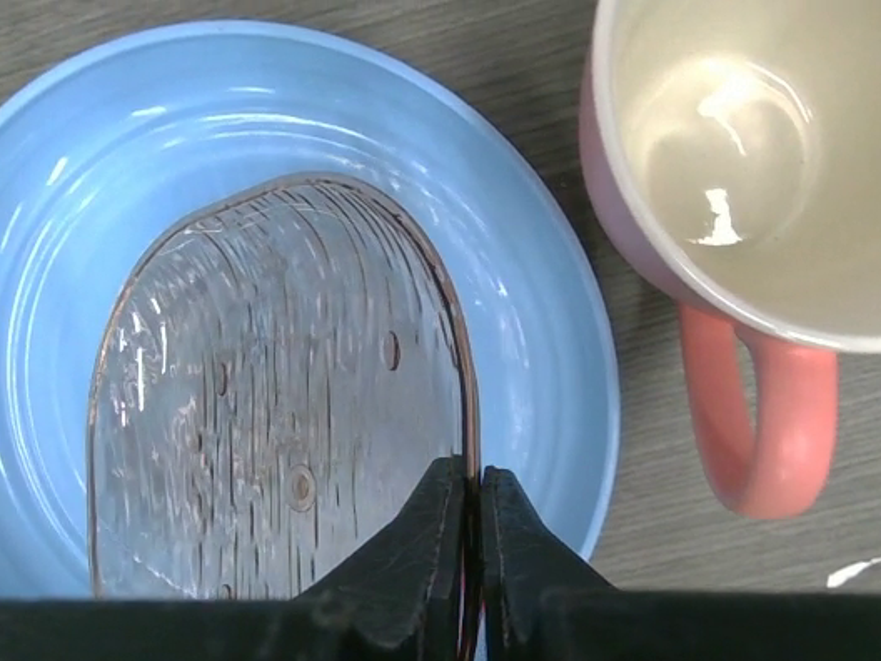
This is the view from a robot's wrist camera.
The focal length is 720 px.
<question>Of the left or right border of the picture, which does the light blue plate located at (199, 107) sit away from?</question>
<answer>right</answer>
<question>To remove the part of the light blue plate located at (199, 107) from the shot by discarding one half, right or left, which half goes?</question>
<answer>left</answer>
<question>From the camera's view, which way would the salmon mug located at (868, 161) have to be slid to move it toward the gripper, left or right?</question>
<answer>left</answer>
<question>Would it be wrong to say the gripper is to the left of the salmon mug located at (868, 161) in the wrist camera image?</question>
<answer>no</answer>
